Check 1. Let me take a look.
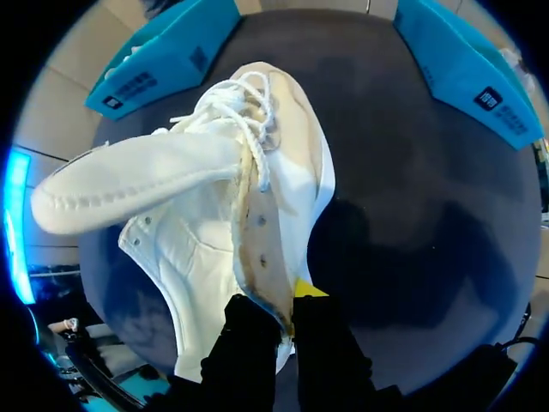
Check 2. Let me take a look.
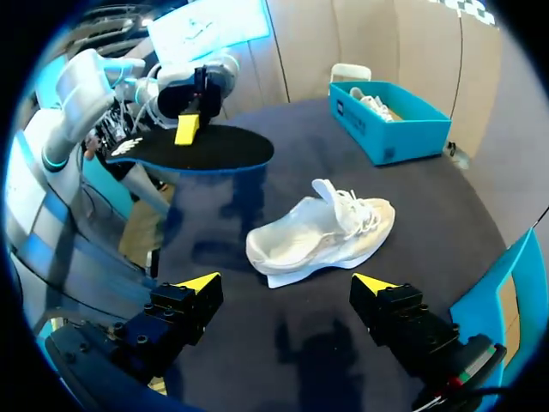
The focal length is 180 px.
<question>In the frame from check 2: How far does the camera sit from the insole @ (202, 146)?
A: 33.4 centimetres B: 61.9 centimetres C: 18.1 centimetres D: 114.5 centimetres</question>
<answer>C: 18.1 centimetres</answer>
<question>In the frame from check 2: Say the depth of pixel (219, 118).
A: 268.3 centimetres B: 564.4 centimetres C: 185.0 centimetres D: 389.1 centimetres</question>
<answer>C: 185.0 centimetres</answer>
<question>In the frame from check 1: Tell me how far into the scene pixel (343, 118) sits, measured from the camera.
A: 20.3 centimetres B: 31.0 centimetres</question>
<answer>A: 20.3 centimetres</answer>
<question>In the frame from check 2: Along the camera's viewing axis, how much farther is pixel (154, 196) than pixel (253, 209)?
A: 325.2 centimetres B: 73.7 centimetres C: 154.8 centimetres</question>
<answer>B: 73.7 centimetres</answer>
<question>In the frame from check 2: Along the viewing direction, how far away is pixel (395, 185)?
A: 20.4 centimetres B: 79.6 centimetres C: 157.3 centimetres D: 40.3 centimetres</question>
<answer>D: 40.3 centimetres</answer>
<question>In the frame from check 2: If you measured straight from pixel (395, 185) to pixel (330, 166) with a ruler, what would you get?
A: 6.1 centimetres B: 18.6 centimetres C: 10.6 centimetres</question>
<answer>B: 18.6 centimetres</answer>
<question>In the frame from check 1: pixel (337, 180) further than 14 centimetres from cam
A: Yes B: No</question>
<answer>A: Yes</answer>
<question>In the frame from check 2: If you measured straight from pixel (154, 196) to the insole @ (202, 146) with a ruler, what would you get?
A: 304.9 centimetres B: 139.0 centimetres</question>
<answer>B: 139.0 centimetres</answer>
